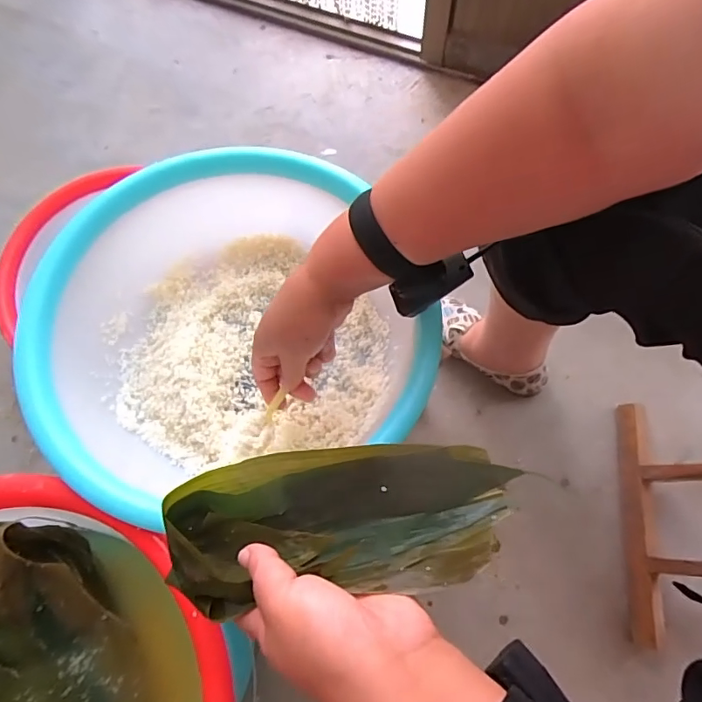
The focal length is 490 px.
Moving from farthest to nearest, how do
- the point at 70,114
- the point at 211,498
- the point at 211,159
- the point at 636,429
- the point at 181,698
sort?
the point at 70,114
the point at 636,429
the point at 211,159
the point at 181,698
the point at 211,498

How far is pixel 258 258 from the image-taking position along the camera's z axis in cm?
56.7

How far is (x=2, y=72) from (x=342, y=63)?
0.680m

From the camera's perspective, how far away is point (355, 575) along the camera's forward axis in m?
0.284

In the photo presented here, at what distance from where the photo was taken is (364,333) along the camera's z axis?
1.773 ft

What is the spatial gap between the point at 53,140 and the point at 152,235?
63.3 centimetres

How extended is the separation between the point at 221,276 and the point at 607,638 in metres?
0.674

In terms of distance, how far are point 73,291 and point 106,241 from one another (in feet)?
0.193

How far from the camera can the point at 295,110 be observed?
94.6 centimetres

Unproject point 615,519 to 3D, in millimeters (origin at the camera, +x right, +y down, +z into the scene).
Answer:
(375, 239, 687)

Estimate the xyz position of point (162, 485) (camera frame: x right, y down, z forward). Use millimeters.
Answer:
(-182, 130, 470)

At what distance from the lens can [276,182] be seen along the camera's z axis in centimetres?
50.8

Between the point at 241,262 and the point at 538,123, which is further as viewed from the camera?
the point at 241,262

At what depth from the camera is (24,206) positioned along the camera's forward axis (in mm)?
942

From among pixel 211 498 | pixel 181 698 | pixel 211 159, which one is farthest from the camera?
pixel 211 159

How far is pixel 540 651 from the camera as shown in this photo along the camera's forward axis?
0.629 m

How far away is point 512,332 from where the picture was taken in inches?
26.04

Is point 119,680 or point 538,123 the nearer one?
point 538,123

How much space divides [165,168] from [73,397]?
23.6cm

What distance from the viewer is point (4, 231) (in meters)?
0.922

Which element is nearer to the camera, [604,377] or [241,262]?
[241,262]

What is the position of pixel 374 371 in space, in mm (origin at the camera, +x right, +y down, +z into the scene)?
(24, 22, 513)

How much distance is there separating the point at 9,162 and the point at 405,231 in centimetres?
96.2
